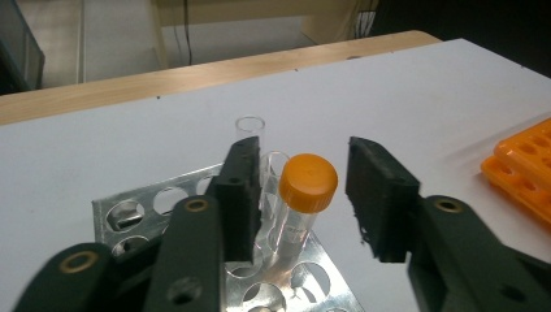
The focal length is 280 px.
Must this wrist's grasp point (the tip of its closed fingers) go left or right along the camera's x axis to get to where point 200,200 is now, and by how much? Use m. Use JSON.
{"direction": "left", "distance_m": 0.030}

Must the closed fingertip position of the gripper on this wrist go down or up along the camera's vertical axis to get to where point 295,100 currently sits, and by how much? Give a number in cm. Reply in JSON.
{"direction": "up", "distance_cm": 7.4}

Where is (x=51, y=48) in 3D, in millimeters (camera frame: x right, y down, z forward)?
(-1492, -715, 1863)

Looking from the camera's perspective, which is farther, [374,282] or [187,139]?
[187,139]

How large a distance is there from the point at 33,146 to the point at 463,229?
1.164 ft

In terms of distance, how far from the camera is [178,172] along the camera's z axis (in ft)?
0.865

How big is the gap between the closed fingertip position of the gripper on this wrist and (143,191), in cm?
9.6

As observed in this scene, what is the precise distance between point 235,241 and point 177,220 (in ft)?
0.072

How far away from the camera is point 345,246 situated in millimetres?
223

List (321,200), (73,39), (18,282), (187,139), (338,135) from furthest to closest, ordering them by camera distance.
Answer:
(73,39)
(338,135)
(187,139)
(18,282)
(321,200)

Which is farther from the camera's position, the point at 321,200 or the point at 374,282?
the point at 374,282

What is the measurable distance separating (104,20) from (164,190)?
9.007ft

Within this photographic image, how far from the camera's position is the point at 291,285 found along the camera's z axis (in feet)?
0.417

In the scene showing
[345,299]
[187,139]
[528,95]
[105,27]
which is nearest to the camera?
[345,299]

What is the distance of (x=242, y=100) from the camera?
357 mm

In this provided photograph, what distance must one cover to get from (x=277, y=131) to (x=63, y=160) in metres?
0.213

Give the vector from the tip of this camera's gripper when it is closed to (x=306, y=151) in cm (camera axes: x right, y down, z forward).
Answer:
(2.3, -0.7, 18.7)

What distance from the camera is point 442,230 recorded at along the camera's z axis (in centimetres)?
6.0

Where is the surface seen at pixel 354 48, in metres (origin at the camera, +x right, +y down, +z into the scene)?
(0.152, -0.208, 0.544)

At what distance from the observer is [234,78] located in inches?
17.05

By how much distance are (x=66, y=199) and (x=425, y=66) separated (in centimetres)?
51.7

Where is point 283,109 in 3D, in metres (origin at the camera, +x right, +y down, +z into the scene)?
(0.011, -0.057, 0.350)

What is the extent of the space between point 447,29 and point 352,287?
141.1 cm

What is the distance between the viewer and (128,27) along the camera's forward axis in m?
2.197

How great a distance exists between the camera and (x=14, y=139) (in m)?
0.281

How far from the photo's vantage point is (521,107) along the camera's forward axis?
0.395m

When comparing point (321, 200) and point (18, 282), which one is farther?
point (18, 282)
